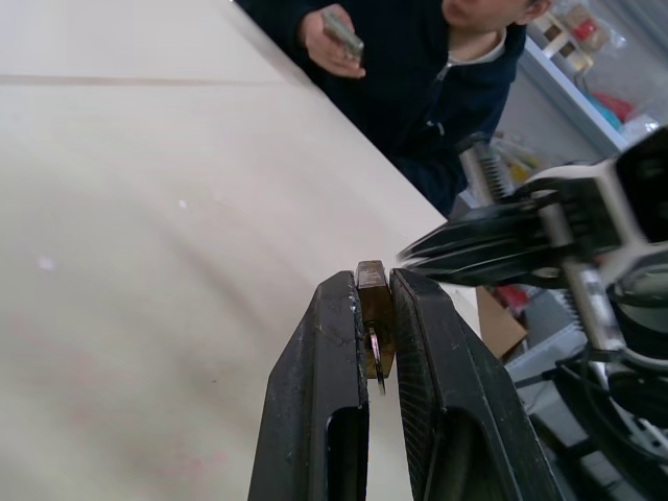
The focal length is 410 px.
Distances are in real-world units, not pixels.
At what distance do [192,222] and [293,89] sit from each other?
15.10 inches

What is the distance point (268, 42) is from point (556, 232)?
59.2 cm

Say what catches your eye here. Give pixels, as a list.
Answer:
- seated person (418,63)

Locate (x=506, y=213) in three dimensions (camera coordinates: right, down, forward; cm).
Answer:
(7.3, -1.7, 17.4)

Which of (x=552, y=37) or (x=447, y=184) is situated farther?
(x=552, y=37)

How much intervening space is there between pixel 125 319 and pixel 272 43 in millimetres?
600

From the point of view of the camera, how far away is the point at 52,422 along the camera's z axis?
0.121m

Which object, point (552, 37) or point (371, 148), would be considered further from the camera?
point (552, 37)

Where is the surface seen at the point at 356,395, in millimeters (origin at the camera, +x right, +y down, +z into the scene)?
(3, 21, 61)

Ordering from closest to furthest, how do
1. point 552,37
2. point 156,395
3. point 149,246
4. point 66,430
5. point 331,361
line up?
point 331,361 < point 66,430 < point 156,395 < point 149,246 < point 552,37

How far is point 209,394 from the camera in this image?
165 mm

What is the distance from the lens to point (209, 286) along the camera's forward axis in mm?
206

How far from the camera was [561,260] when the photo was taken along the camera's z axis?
0.171 m

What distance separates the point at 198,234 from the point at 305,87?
443 millimetres

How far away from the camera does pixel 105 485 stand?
4.72 inches

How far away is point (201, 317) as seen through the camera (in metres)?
0.189

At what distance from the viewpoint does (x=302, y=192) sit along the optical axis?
359 mm

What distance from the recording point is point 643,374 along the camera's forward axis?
0.956ft
